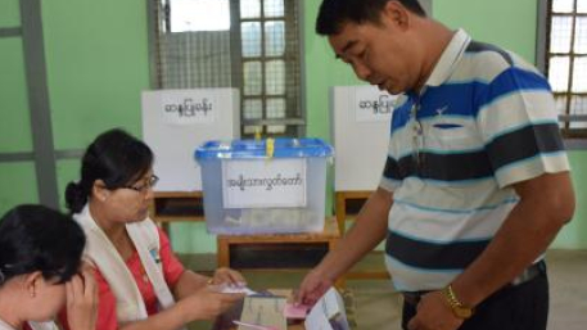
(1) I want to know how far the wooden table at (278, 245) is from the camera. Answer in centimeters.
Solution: about 375.3 centimeters
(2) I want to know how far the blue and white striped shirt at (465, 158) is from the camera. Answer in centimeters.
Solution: about 229.1 centimeters
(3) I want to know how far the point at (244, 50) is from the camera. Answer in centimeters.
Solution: about 506.6 centimeters
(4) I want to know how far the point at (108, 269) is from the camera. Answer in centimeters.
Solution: about 266.0 centimeters
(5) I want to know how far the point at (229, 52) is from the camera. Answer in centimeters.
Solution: about 505.5 centimeters
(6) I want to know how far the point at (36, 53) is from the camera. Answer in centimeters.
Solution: about 522.6 centimeters
